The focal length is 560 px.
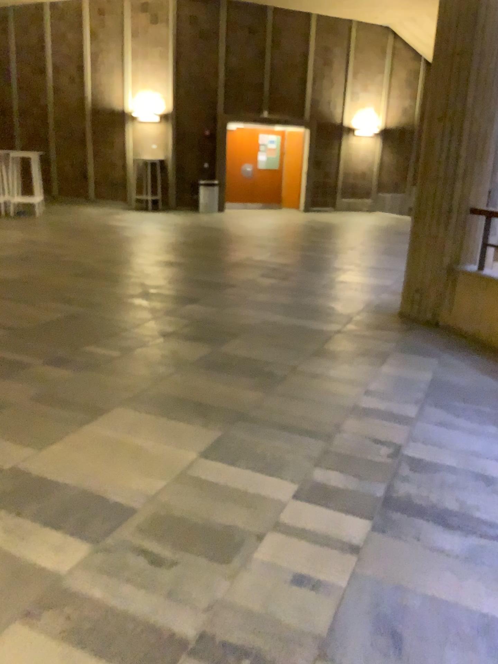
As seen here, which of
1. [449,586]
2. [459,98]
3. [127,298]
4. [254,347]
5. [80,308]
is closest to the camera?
[449,586]

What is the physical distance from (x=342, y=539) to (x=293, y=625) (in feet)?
1.30

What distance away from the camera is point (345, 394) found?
118 inches

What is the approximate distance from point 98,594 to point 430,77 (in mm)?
4117

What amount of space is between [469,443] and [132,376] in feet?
5.86

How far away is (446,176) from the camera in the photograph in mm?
4195

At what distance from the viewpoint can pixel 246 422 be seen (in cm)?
265

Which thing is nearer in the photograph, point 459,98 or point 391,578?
point 391,578

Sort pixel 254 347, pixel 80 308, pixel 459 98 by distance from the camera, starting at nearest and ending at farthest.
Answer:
1. pixel 254 347
2. pixel 459 98
3. pixel 80 308

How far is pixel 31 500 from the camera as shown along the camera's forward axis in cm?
197

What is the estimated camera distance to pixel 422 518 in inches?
76.8

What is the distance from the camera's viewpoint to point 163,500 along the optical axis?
200cm

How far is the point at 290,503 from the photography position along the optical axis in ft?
6.61

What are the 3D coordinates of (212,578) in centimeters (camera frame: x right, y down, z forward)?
(-10, 74, 163)

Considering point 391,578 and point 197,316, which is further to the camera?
point 197,316

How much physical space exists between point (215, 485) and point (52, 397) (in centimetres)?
116

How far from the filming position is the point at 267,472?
222 centimetres

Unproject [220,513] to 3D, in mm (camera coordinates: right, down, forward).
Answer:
(-96, 657, 1939)

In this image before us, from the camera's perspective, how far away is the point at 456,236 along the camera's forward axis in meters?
4.24

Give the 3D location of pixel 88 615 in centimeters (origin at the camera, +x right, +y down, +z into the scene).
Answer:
(-43, 77, 149)

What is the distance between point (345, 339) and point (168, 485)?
210cm

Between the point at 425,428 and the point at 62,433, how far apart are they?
66.0 inches

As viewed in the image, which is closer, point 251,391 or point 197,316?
point 251,391
